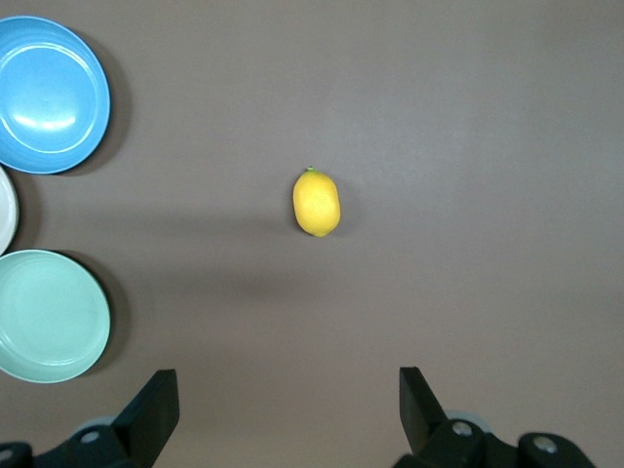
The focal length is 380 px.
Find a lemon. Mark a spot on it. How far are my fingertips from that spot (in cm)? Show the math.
Where the fingertips would meet: at (289, 372), depth ≈ 16.4 cm
Lemon: at (315, 192), depth ≈ 48.2 cm
Ahead = object depth - fingertip depth = 48.2 - 16.4 = 31.8 cm
Right of the fingertips ≈ 1.2 cm
Down from the fingertips ≈ -11.4 cm
Total distance = √(ahead² + right² + down²) = √(31.8² + 1.2² + (-11.4)²) = 33.8 cm
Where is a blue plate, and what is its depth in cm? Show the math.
Location: (55, 97)
Opposite edges: (55, 22), (55, 172)
Apparent size = 172 - 22 = 150 px
Physical size ≈ 19.0 cm
Depth = focal length · physical size / apparent size = 380 · 19.0 / 150 = 48.1 cm
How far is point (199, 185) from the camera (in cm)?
53.2
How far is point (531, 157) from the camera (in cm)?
52.3
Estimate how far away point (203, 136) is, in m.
0.522
